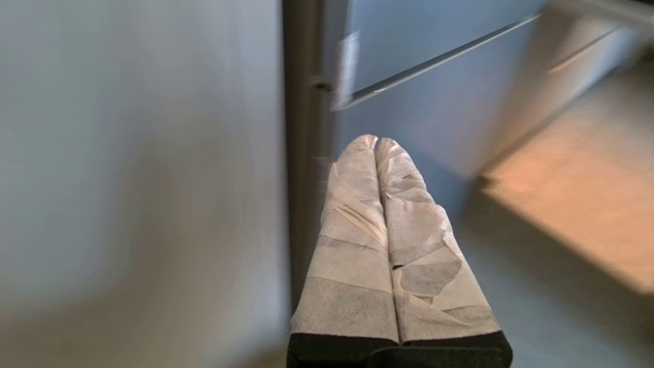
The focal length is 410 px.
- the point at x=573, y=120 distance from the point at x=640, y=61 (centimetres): 101.2
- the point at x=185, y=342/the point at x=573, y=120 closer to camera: point at x=185, y=342
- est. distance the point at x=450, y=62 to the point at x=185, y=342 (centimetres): 69.0
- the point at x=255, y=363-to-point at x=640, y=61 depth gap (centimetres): 143.3
